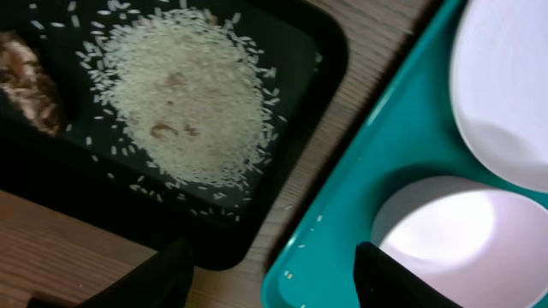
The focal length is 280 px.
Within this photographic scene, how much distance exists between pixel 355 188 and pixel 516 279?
0.426 feet

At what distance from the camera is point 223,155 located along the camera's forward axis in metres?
0.209

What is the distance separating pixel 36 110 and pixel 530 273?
13.83 inches

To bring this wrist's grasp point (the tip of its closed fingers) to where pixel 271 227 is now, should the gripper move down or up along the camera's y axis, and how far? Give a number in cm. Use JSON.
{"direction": "down", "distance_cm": 2.8}

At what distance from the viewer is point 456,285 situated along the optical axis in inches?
8.78

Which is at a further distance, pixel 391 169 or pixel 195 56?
pixel 391 169

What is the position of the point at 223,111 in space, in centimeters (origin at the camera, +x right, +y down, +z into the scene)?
(-3.6, -3.0, 19.2)

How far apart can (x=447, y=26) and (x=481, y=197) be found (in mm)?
126

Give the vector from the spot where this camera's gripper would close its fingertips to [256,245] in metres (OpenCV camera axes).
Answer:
(-0.015, 0.047, 0.150)

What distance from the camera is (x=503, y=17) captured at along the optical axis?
0.166 metres

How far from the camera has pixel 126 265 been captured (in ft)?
0.840

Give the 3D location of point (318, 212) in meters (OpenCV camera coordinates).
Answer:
(0.036, 0.047, 0.226)

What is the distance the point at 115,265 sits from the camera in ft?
0.842

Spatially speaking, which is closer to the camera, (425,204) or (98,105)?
(425,204)

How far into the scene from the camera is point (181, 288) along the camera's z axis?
8.6 cm

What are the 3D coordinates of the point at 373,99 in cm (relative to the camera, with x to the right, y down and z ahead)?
(7.0, -3.9, 19.6)

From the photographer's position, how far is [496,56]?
0.574 feet

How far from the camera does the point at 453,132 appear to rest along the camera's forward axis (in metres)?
0.198

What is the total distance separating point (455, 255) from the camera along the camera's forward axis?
230 mm

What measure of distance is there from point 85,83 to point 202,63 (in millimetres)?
88

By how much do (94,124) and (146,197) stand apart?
0.223 feet

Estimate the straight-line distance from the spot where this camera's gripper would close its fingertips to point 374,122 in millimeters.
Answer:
129

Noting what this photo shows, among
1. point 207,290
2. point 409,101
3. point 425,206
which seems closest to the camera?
point 425,206

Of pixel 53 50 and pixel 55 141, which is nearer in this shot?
pixel 53 50

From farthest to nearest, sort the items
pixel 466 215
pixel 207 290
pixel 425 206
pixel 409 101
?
pixel 207 290 → pixel 466 215 → pixel 409 101 → pixel 425 206

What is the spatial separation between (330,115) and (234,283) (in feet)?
0.590

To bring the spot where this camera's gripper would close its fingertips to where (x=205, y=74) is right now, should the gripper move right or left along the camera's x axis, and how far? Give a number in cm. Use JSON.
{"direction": "left", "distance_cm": 4.5}
